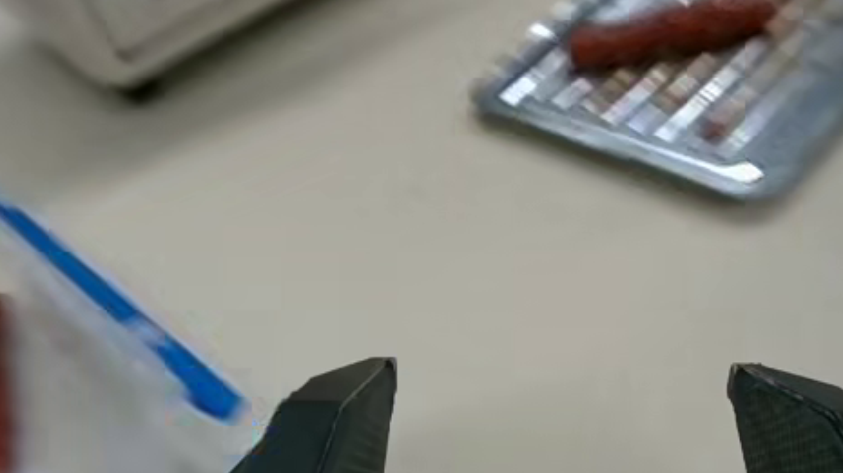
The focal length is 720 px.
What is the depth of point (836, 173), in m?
0.259
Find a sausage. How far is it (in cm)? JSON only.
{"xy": [720, 20], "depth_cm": 29.0}
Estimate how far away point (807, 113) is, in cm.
26.5
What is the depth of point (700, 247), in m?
0.249
